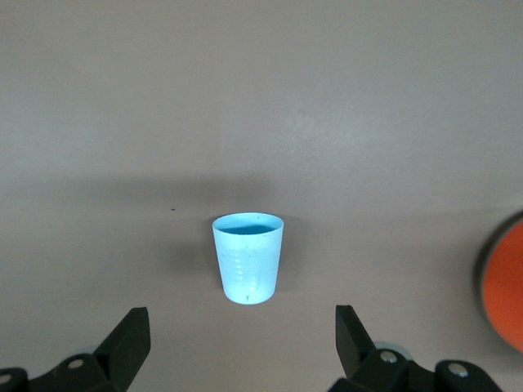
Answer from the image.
**Question:** Check whether the cup sits less than 0.2 m away from the jaw tips. True or false?
**Answer:** true

